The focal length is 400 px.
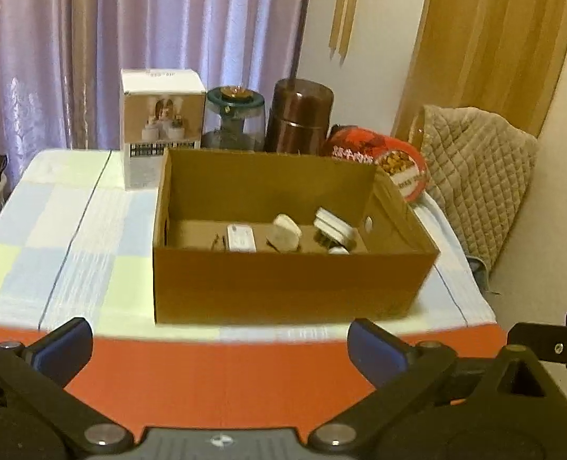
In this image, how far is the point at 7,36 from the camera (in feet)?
3.625

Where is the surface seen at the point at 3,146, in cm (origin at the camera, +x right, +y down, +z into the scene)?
(-122.4, -37.5, 139.9)

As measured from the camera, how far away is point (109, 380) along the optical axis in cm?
36.7

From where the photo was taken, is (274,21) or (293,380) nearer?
(293,380)

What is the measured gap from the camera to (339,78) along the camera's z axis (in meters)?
1.097

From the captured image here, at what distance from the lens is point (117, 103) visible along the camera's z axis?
139.2 cm

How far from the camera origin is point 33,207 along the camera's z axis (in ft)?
1.790

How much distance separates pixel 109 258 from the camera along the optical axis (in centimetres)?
50.4

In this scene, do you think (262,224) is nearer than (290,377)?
No

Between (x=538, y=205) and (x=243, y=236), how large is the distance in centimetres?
86.4

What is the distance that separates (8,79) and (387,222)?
1518 mm

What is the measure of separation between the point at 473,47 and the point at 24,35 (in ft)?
4.913

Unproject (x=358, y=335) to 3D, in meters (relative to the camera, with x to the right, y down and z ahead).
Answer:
(0.026, 0.035, 0.129)

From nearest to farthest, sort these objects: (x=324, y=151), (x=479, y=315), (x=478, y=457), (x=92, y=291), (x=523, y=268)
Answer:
(x=478, y=457) < (x=92, y=291) < (x=479, y=315) < (x=324, y=151) < (x=523, y=268)

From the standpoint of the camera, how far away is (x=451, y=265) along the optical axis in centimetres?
64.9

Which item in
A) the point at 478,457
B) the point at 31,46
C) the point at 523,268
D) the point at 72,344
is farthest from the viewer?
the point at 31,46

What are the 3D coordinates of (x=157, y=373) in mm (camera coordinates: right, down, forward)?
(-132, 157, 391)

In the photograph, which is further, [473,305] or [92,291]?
[473,305]

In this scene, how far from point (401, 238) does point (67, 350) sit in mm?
489

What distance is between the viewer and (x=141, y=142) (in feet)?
1.945

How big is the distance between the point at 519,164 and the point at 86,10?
143.6 cm

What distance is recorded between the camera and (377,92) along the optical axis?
890mm

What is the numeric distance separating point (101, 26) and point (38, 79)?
0.344m
